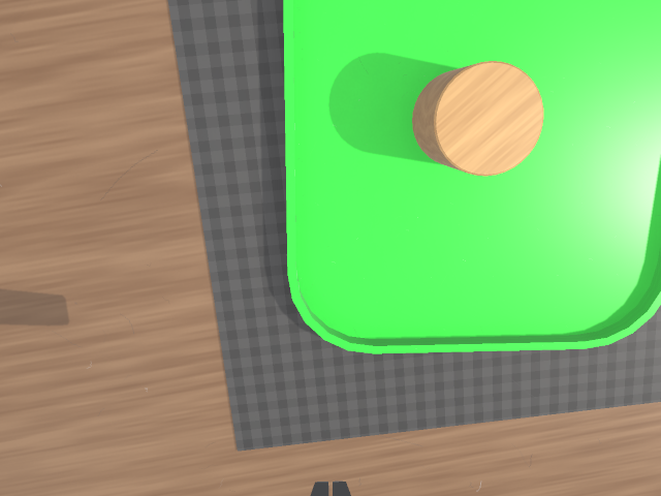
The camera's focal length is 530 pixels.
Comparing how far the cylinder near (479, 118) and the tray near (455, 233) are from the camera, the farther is the tray.
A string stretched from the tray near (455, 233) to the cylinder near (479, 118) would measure 2.3 inches.
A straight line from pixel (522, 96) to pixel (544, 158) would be 1.9 inches long.
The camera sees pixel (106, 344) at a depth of 8.8 inches.
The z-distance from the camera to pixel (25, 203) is 8.1 inches.
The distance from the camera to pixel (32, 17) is 7.5 inches.
